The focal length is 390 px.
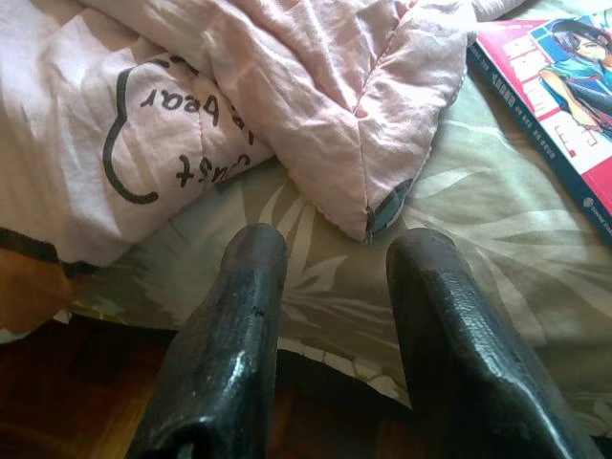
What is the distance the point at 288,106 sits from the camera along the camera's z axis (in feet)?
0.518

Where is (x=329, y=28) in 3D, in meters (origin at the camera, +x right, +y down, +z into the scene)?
(0.012, -0.091, 0.173)

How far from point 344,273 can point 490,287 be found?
68mm

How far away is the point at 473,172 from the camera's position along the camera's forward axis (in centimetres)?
18.9

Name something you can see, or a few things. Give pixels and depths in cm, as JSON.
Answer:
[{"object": "pink cartoon blanket", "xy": [316, 95], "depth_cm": 16.1}]

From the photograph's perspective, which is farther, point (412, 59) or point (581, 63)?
point (581, 63)

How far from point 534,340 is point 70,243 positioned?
21.3cm

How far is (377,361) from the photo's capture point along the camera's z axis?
0.259 meters

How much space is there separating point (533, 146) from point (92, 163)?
8.35 inches

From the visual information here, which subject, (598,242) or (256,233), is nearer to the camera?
(256,233)

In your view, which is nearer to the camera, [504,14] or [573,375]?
[573,375]

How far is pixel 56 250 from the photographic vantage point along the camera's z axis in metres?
0.160

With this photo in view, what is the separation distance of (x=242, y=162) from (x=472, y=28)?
13.6 cm

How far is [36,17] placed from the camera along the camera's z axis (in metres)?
0.179

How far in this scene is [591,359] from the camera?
0.597ft

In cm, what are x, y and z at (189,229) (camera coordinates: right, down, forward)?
(-5.5, 0.0, 18.6)

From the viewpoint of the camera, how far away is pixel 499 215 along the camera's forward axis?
181 mm

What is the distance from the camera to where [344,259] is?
0.598 feet
